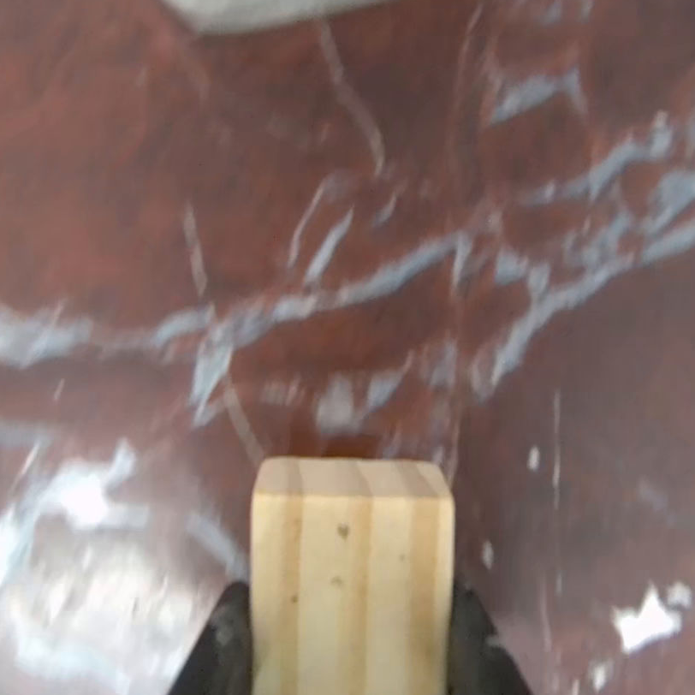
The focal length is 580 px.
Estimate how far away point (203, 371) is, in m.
0.100
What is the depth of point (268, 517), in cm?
8.3
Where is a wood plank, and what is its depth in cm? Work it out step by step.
Pixel: (353, 523)
Opposite edges: (252, 623), (448, 623)
Apparent size = 448 - 252 = 196 px
Actual size ≈ 2.8 cm
Distance from the camera = focal length * actual size / apparent size = 580 * 2.8 / 196 = 8.3 cm
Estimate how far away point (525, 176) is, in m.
0.098
